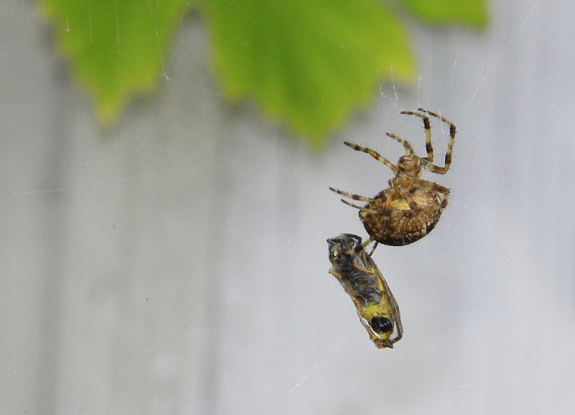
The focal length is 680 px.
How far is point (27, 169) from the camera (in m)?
0.12
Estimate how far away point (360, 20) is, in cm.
9.2
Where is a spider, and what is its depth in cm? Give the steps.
Location: (405, 192)
Opposite edges: (370, 253), (438, 115)
Size in pixels = √((438 - 370)² + (253 - 115)²) = 154 px
Real size ≈ 1.9 cm
Distance = focal length · real size / size in pixels = 680 · 1.9 / 154 = 8.4 cm
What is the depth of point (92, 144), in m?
0.12
